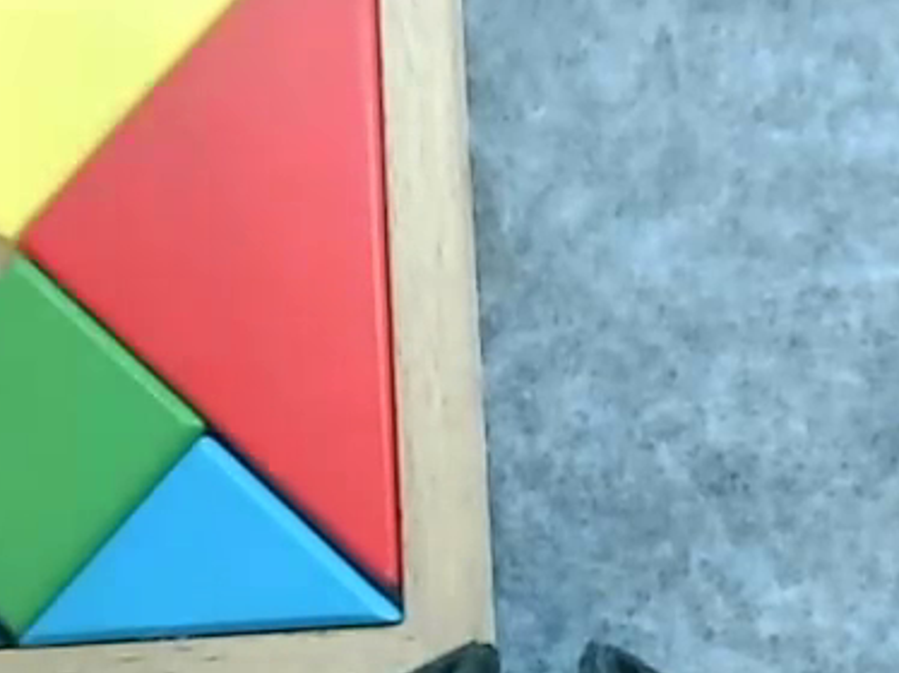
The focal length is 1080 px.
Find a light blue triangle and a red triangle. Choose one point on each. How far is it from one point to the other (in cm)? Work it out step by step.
Light blue triangle: pixel (215, 561), depth ≈ 13.6 cm
Red triangle: pixel (239, 255), depth ≈ 13.9 cm
Difference across the image ≈ 3.9 cm
Depth difference = 13.9 - 13.6 = 0.3 cm
Total distance = √(difference across the image² + depth difference²) = √(3.9² + 0.3²) = 3.9 cm
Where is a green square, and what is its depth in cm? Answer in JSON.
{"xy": [22, 436], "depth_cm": 13.9}
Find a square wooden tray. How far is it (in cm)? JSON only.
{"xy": [436, 255], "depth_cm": 13.8}
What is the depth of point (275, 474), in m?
0.136
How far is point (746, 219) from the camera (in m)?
0.145
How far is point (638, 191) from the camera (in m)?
0.147
